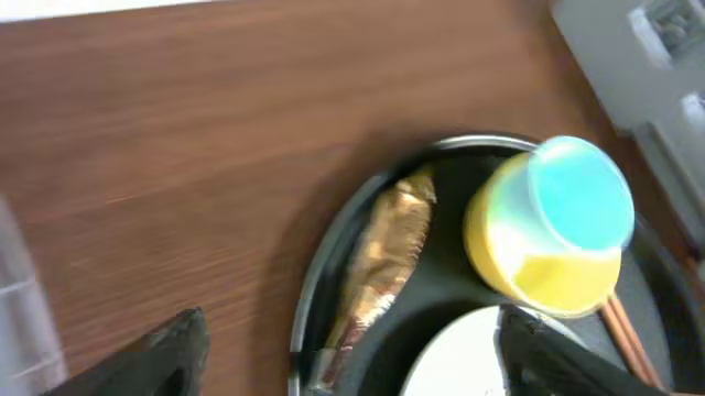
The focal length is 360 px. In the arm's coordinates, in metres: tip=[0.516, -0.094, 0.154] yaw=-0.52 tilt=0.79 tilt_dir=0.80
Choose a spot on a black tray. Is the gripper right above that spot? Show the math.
Black tray: at (446, 292)
Spot straight below the gripper: (297, 316)
Offset right in the picture: about 0.116 m
Offset up in the picture: about 0.018 m
Picture right, in the arm's axes = (cos(yaw), sin(yaw)) = (cos(-0.52), sin(-0.52)) = (0.868, -0.497)
Picture up, in the arm's axes = (-sin(yaw), cos(yaw)) = (0.497, 0.868)
Move = offset right * picture right + offset up * picture up = 0.116 * (0.868, -0.497) + 0.018 * (0.497, 0.868) = (0.110, -0.042) m
New position = tip + move = (0.516, -0.094) + (0.110, -0.042) = (0.626, -0.136) m
Distance to move = sqrt(0.110^2 + (-0.042)^2) = 0.118 m
Lined up (within 0.02 m)? 0.118 >= 0.02, so no
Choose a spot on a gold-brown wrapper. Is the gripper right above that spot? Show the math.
Gold-brown wrapper: at (382, 267)
Spot straight below the gripper: (297, 316)
Offset right in the picture: about 0.056 m
Offset up in the picture: about 0.032 m
Picture right, in the arm's axes = (cos(yaw), sin(yaw)) = (cos(-0.52), sin(-0.52)) = (0.868, -0.497)
Picture up, in the arm's axes = (-sin(yaw), cos(yaw)) = (0.497, 0.868)
Move = offset right * picture right + offset up * picture up = 0.056 * (0.868, -0.497) + 0.032 * (0.497, 0.868) = (0.065, 0.000) m
New position = tip + move = (0.516, -0.094) + (0.065, 0.000) = (0.581, -0.094) m
Distance to move = sqrt(0.065^2 + 0.000^2) = 0.065 m
Lined up (within 0.02 m)? 0.065 >= 0.02, so no
